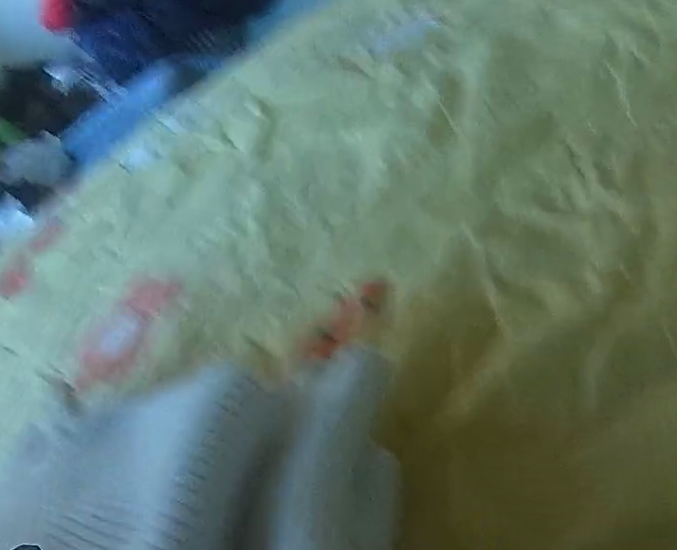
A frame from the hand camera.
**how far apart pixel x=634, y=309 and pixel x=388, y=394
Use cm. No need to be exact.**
It's about 9 centimeters.

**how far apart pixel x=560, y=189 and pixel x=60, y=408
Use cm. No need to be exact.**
It's about 32 centimeters.

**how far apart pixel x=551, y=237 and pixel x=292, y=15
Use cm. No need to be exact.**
It's about 158 centimeters.

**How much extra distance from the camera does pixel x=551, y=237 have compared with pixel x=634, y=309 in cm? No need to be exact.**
My estimate is 4 centimeters.

